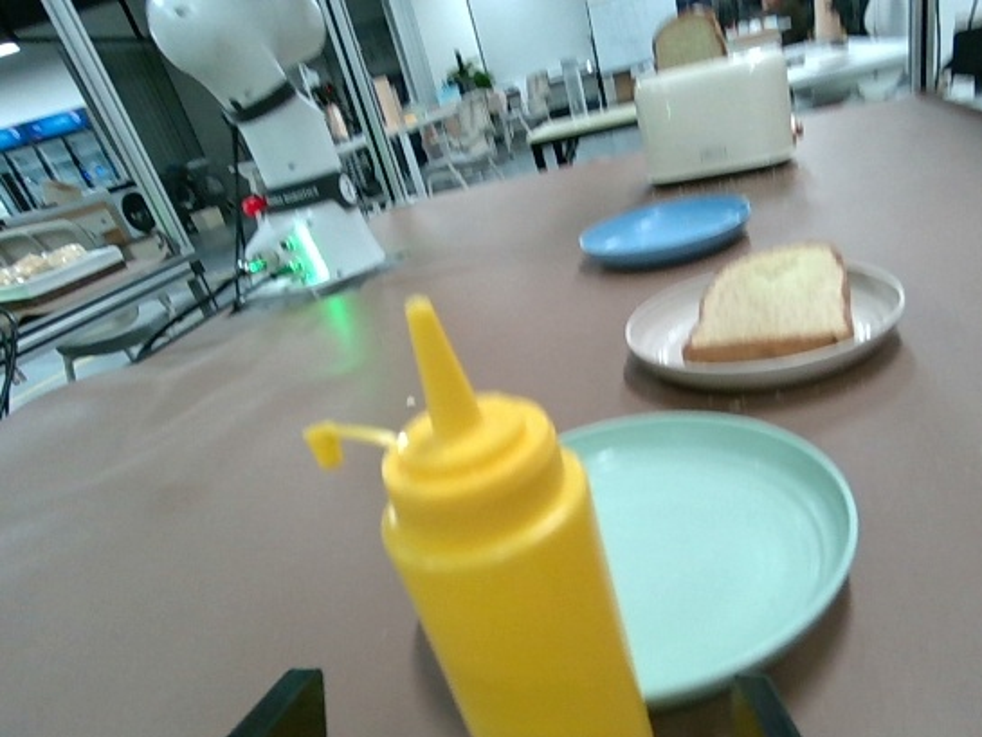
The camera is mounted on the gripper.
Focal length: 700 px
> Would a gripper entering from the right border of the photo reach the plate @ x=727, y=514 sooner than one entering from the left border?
yes
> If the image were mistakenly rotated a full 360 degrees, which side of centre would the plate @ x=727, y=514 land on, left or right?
right
